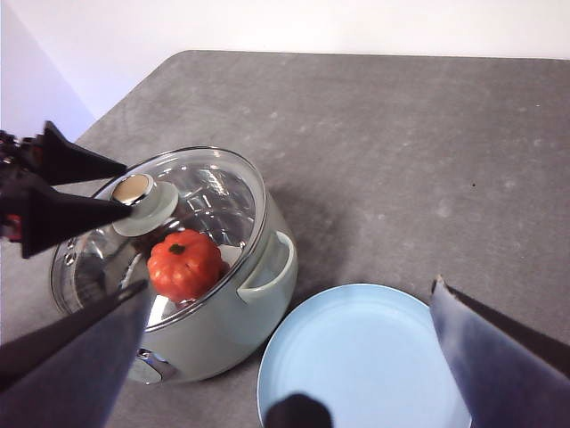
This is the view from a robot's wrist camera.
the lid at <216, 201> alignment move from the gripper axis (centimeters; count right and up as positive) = (-9, -10)
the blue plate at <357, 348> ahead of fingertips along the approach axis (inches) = 9
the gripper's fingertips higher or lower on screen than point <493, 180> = lower
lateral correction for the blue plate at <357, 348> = right
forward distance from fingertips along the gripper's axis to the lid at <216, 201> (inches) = 14
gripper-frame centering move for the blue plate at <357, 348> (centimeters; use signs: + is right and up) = (7, -21)
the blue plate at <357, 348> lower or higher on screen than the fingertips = lower
